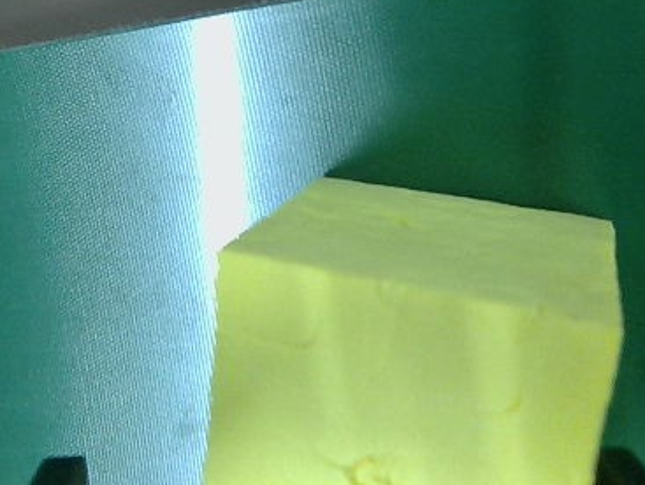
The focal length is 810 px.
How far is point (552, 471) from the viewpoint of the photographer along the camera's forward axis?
125mm

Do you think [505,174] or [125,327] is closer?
[505,174]

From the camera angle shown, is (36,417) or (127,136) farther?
(36,417)

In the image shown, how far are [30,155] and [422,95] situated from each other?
102 millimetres

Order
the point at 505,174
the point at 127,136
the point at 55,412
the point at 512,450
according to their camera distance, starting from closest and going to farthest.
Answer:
the point at 512,450 < the point at 505,174 < the point at 127,136 < the point at 55,412

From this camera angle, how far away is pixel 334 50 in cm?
17.4

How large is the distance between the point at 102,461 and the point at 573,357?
0.472ft

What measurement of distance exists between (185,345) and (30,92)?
0.246ft

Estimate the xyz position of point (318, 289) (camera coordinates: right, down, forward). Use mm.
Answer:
(-1, 7, 131)

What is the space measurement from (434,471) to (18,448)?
5.65 inches

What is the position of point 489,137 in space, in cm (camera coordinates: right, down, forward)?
(3.5, -2.2, 17.0)

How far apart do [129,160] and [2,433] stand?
91 millimetres

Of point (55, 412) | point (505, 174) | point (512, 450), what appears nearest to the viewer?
point (512, 450)

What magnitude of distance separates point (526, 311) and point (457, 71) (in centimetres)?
6.5

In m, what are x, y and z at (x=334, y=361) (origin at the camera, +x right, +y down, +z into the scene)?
(0.002, 0.019, 0.132)

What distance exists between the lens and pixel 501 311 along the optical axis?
0.402 ft

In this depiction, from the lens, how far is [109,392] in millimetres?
215

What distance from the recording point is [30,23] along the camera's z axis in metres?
0.270

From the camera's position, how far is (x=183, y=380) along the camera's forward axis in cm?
20.7

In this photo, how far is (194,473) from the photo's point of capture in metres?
0.212

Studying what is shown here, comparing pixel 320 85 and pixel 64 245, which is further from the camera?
pixel 64 245

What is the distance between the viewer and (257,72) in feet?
0.594

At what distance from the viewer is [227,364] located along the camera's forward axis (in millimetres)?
138
